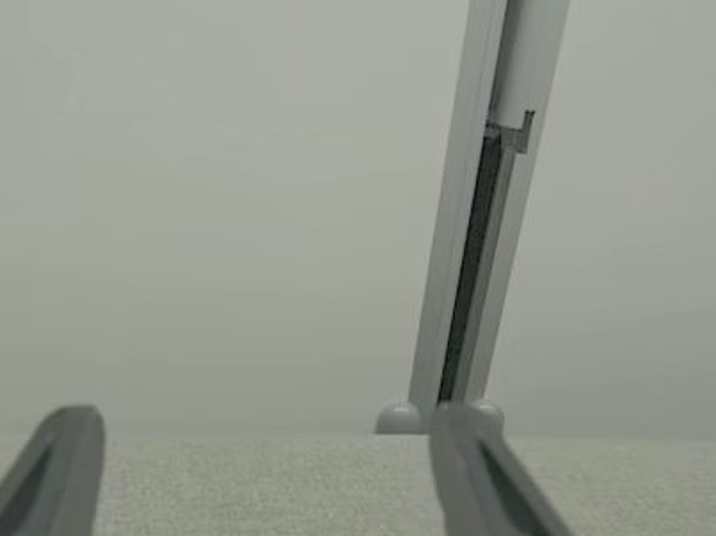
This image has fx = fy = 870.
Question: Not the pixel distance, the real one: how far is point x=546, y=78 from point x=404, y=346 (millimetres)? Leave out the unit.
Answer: 252

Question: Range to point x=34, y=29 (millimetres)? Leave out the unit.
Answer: 642

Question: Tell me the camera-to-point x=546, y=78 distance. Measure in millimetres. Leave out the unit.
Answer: 738

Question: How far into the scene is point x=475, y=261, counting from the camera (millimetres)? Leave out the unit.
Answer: 805

